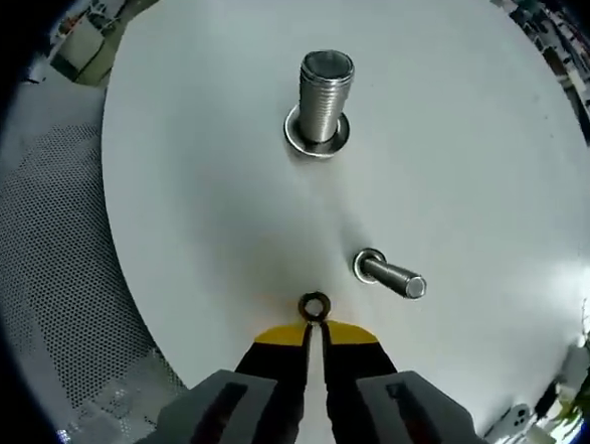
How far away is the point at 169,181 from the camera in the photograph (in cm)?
12.8

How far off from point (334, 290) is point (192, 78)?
0.636ft

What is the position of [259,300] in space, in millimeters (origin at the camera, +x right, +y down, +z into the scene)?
(-22, 48, 123)

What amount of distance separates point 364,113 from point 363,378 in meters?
0.149

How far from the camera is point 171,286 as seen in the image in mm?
125

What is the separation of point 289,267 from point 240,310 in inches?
1.68

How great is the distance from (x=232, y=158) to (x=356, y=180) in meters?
0.078

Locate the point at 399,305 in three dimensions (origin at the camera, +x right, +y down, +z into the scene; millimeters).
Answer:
(68, 54, 120)

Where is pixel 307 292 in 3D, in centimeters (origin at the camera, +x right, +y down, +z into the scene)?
(0.7, 4.2, 12.2)

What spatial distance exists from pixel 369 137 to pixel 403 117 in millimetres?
35

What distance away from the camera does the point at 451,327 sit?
11.7cm

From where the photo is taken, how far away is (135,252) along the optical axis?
0.127 meters

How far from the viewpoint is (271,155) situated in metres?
0.126

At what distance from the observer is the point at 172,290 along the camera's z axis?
125 millimetres

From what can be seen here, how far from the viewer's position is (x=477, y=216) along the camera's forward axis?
12.0 centimetres

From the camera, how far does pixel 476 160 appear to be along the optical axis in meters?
0.122

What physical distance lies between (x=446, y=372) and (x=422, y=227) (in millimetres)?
136

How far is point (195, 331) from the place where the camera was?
12.3 cm
